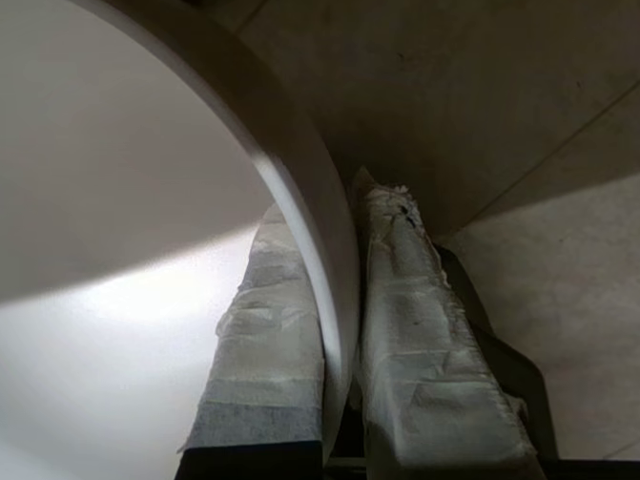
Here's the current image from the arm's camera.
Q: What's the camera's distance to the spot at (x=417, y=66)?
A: 631 millimeters
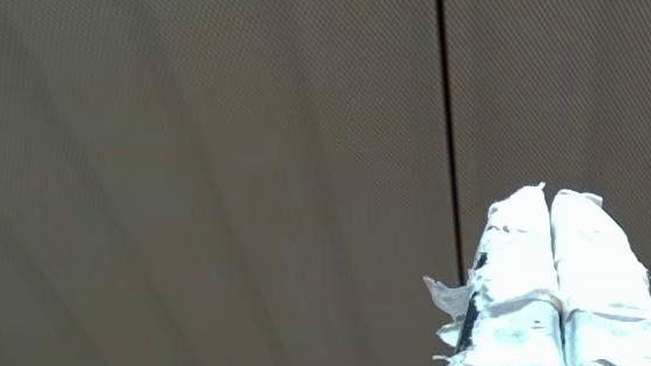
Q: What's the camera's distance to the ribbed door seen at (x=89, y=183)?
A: 524 millimeters
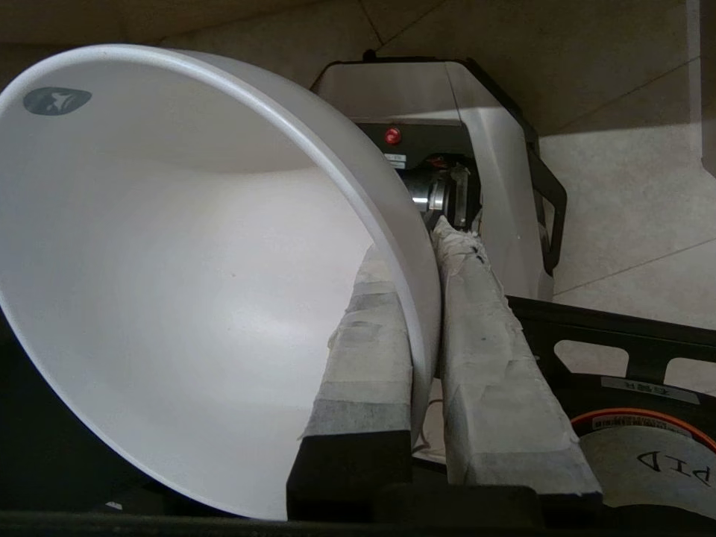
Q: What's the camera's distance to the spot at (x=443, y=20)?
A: 928 millimeters
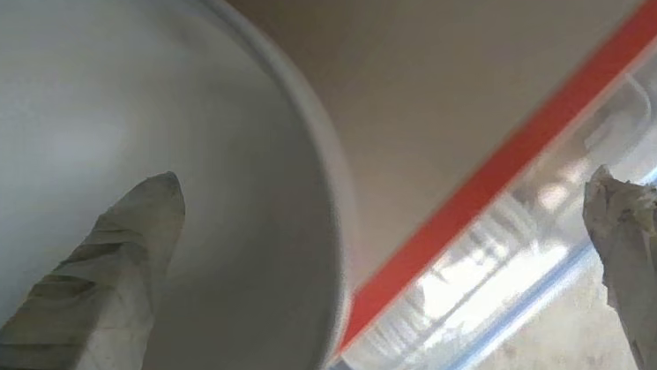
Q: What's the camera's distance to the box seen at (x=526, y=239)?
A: 334 millimeters
